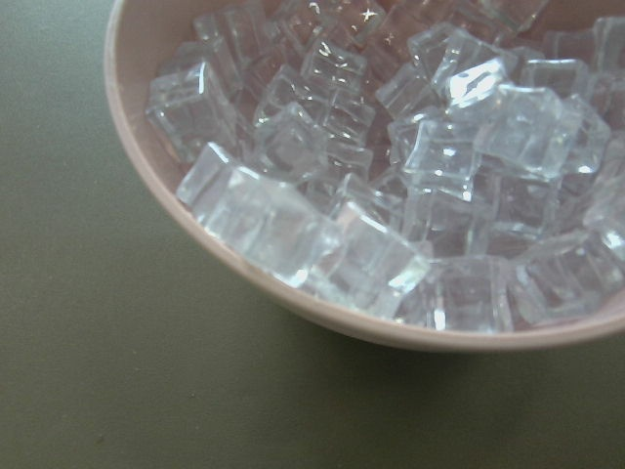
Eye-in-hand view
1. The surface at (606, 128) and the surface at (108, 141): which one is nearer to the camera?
Comparing the surface at (606, 128) with the surface at (108, 141), the nearer to the camera is the surface at (606, 128).
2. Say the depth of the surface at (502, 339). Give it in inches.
The surface at (502, 339) sits 3.7 in from the camera.
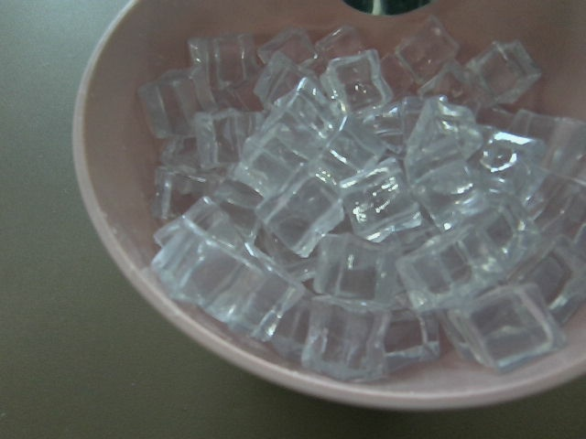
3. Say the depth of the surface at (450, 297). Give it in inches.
The surface at (450, 297) sits 5.2 in from the camera.
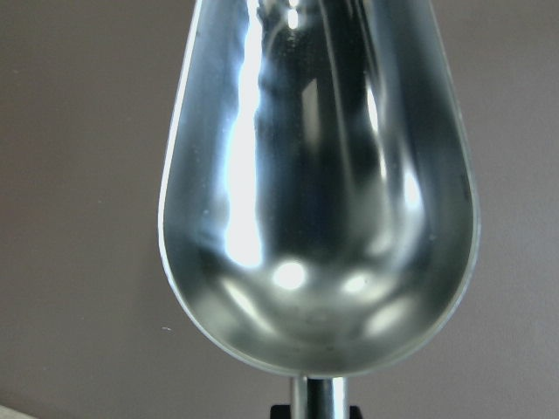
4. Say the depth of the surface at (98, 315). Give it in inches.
The surface at (98, 315) sits 10.8 in from the camera.
